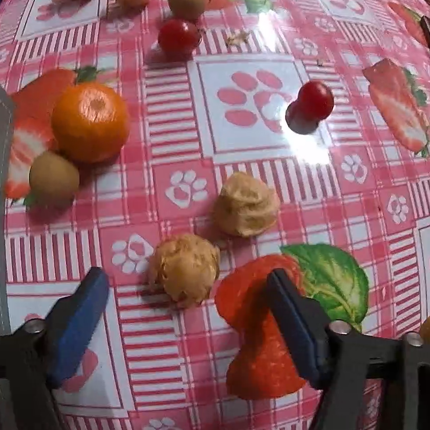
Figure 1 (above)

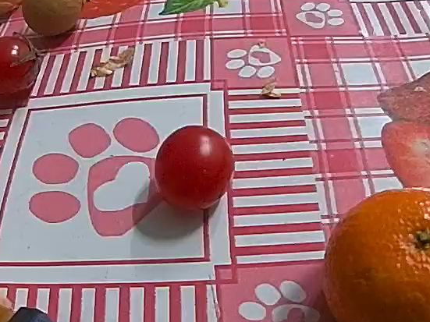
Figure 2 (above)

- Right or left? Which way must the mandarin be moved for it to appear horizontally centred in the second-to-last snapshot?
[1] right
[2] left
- [1]
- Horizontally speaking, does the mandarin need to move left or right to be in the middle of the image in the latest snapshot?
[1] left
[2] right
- [1]
